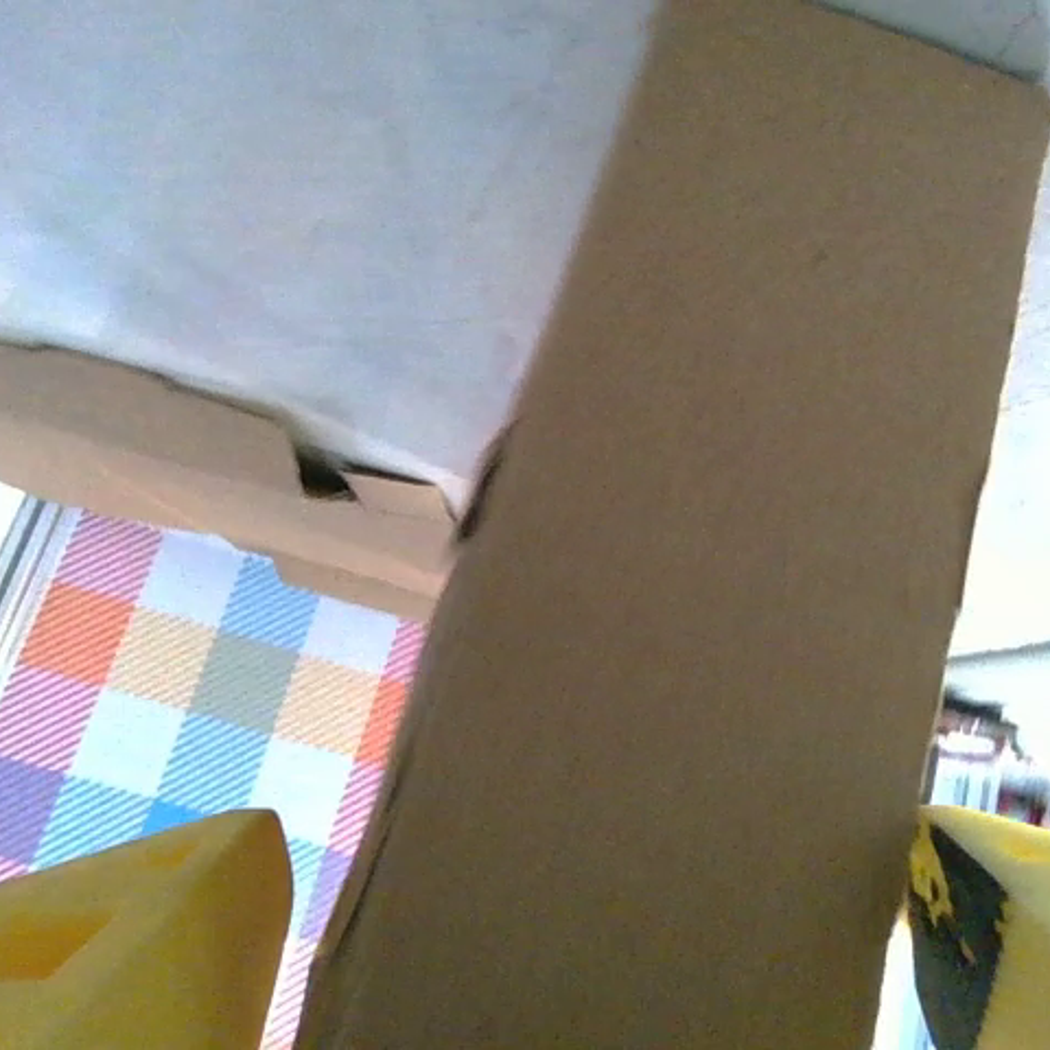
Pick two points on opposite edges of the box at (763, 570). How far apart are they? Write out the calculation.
True span: about 5.2 cm
Endpoints: (481, 509), (955, 613)
Span in pixels = sqrt((955 - 481)^2 + (613 - 509)^2) = 485 px
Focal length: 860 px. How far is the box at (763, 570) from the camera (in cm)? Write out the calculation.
Distance from the camera = focal length * true span / span in pixels = 860 * 5.2 / 485 = 9.2 cm
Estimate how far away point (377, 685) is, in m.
0.890
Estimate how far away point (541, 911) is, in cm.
8.2
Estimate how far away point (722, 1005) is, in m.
0.083
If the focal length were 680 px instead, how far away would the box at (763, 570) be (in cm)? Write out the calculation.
Distance from the camera = focal length * true span / span in pixels = 680 * 5.2 / 485 = 7.3 cm
